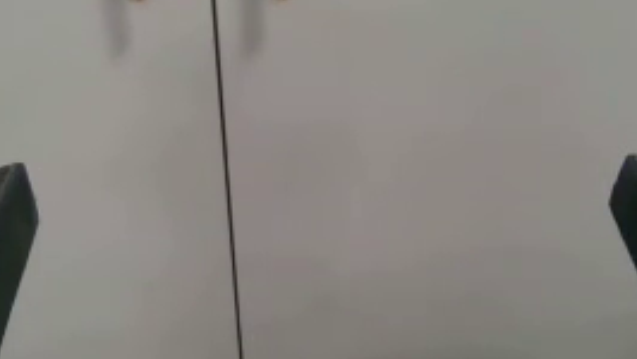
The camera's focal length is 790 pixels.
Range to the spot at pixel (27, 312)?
60 cm
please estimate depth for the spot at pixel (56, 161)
51 cm
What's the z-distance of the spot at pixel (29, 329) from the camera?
61 cm
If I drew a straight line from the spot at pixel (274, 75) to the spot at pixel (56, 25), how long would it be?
13 cm
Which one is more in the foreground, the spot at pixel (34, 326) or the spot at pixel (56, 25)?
The spot at pixel (56, 25)
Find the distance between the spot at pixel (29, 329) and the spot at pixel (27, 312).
2 cm
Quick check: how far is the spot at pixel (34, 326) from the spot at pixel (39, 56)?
24 cm
